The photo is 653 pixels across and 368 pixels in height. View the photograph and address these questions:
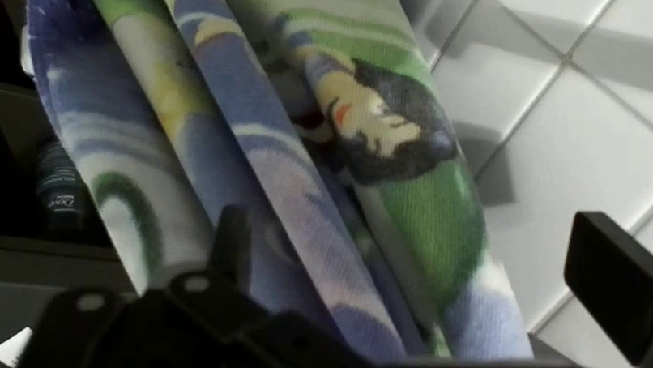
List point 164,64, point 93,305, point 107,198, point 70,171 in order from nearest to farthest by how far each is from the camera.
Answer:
point 93,305, point 107,198, point 164,64, point 70,171

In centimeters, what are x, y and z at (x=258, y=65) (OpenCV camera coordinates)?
(-3.2, -5.7, 28.1)

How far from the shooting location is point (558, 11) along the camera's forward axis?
0.271 meters

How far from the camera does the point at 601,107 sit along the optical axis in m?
0.245

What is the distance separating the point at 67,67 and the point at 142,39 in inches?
1.72

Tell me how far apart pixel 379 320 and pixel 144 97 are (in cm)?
19.1

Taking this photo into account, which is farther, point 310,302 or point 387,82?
point 387,82

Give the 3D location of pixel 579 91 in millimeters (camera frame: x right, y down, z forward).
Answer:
(107, -40, 255)

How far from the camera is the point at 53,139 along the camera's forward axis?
2.446ft

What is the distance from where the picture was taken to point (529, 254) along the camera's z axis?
263 mm

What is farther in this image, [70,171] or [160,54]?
[70,171]

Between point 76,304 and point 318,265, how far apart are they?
117mm

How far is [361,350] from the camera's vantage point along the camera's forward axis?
0.196 meters

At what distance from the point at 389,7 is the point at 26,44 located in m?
0.700

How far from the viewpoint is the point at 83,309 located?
4.03 inches

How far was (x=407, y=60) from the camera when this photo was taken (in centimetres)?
28.3

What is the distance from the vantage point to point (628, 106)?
236 millimetres

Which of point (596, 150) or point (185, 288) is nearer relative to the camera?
point (185, 288)

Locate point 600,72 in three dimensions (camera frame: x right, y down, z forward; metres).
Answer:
(0.113, -0.046, 0.249)

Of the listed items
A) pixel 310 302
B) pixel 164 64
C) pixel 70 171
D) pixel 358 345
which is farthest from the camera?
pixel 70 171

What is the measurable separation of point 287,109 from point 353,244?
0.298 feet

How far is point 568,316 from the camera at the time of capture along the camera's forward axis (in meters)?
0.242

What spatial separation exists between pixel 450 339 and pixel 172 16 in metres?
0.226
